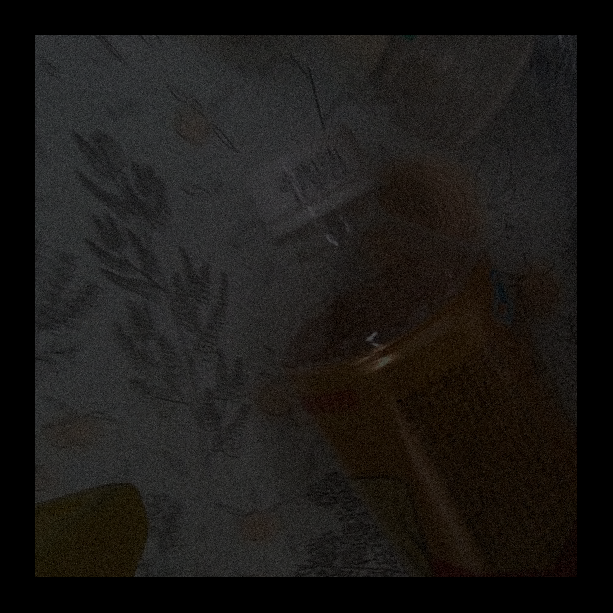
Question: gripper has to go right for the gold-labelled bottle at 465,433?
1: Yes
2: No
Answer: 1

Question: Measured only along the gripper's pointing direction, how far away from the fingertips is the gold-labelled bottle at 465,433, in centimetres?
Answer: 1.8cm

